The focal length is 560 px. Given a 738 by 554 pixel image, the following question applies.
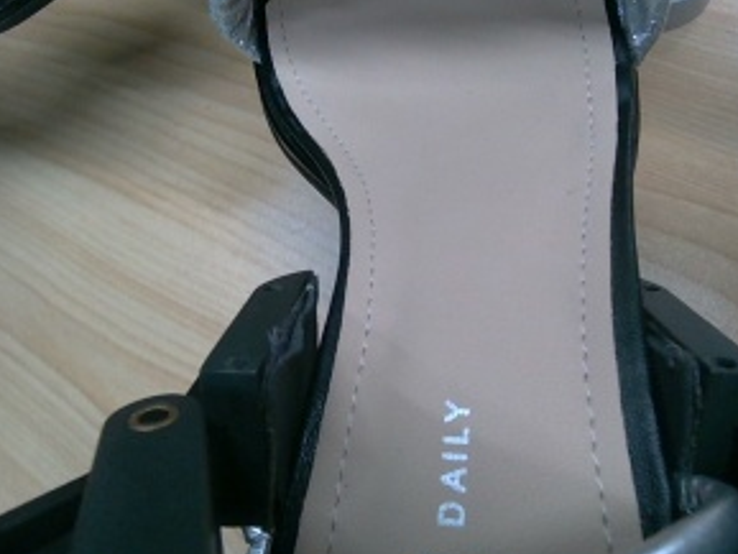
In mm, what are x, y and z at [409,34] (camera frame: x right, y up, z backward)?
(9, 52, -118)

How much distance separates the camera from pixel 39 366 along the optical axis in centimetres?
20.2

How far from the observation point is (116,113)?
0.807 feet

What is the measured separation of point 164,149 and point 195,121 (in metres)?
0.017

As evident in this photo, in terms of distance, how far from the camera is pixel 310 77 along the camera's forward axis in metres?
0.118

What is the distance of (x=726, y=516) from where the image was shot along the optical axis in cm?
6.1

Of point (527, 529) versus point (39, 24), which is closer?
point (527, 529)

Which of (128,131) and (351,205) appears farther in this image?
(128,131)

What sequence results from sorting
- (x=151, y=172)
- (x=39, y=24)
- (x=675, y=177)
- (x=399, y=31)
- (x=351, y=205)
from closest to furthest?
(x=351, y=205) < (x=399, y=31) < (x=675, y=177) < (x=151, y=172) < (x=39, y=24)

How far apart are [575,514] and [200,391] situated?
0.164ft

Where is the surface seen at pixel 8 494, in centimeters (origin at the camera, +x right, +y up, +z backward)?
(-11.5, -7.0, -18.4)

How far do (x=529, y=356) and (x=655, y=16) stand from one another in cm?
7.3

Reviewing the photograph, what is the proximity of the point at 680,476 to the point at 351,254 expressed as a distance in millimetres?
58

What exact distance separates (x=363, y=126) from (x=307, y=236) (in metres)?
0.091

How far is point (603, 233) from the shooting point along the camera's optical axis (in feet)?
0.284

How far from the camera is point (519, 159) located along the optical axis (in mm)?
96

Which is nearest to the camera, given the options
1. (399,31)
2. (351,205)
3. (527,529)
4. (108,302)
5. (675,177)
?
(527,529)

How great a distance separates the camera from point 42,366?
0.661 feet

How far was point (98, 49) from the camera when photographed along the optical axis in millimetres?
267

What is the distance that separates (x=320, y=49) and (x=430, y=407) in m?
0.083

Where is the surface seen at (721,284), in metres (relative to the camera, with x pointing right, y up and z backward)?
(0.102, -0.002, -0.152)

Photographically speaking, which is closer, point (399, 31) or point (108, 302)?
point (399, 31)

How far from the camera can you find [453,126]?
10.3 centimetres
